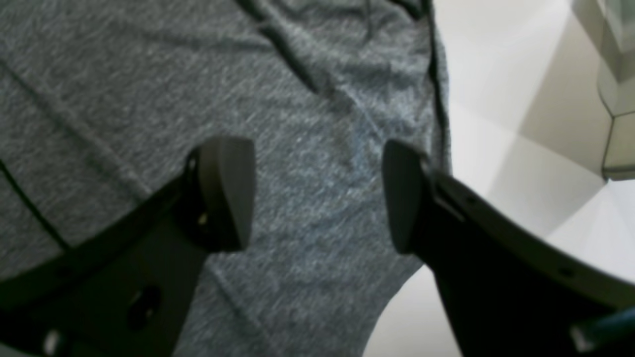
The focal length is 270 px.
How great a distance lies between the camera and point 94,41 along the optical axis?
6.29 inches

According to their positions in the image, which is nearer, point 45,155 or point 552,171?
point 45,155

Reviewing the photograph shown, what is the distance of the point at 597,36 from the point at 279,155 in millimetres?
526

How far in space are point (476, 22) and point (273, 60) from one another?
0.791 feet

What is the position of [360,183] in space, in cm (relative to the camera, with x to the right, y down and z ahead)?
(3.4, 0.4, 22.1)

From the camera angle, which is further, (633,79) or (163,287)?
(633,79)

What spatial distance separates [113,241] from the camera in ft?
0.20

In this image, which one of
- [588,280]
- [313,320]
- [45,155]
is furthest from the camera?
[313,320]

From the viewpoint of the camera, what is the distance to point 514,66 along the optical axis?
31.3cm

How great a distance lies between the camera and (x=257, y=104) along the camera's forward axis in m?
0.19

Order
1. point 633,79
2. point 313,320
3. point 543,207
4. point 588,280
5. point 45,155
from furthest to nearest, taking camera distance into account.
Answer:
1. point 633,79
2. point 543,207
3. point 313,320
4. point 45,155
5. point 588,280

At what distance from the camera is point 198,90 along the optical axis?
17.9 centimetres

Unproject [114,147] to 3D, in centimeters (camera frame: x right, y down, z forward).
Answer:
(-12.0, -1.8, 15.8)

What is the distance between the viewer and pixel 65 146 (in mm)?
150

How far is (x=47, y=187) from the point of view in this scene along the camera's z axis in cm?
14.5

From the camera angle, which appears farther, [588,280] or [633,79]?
[633,79]

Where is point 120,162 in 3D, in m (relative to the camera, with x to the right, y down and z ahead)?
(-0.116, -0.009, 0.159)

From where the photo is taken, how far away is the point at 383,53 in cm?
24.2

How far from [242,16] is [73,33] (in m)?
0.10

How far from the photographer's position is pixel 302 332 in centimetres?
19.3

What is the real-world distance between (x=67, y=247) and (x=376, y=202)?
201 mm

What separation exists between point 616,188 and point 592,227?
0.09m

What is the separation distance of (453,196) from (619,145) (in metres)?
0.47
